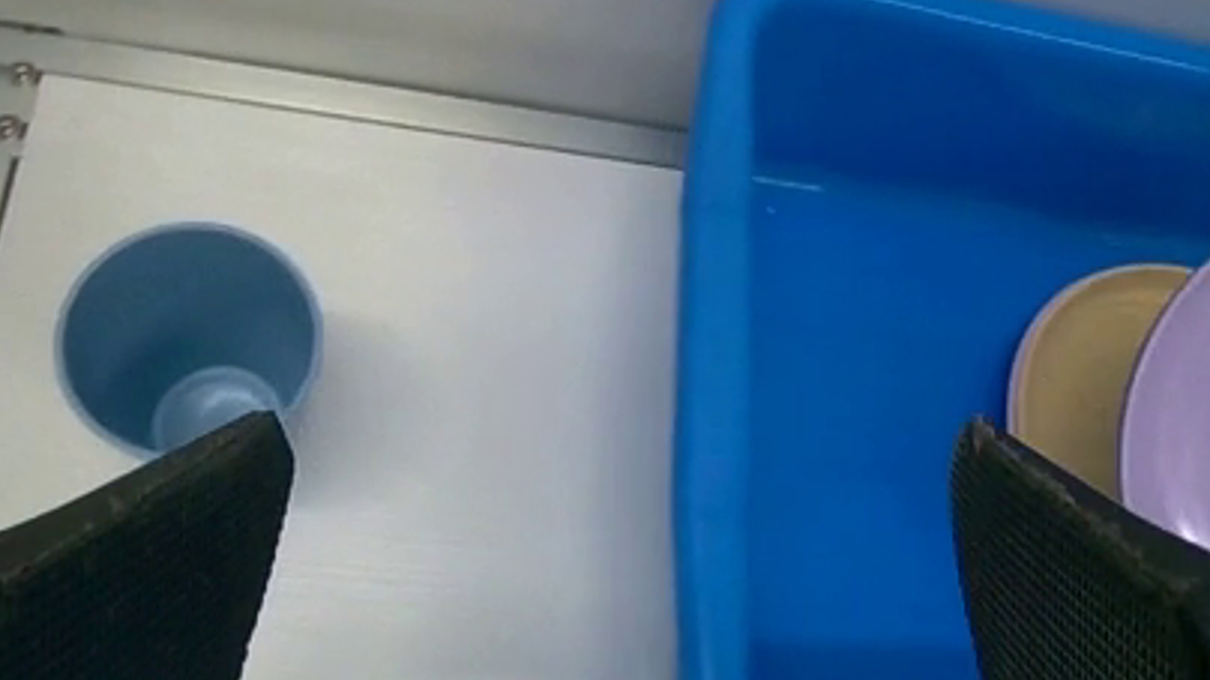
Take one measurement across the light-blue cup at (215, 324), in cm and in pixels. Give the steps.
Actual size ≈ 8.6 cm
Edges: (61, 368), (312, 297)
Size in pixels = √((312 − 61)² + (368 − 297)²) = 261 px
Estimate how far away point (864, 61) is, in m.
0.542
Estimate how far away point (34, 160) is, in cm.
54.0
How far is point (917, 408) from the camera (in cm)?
60.7
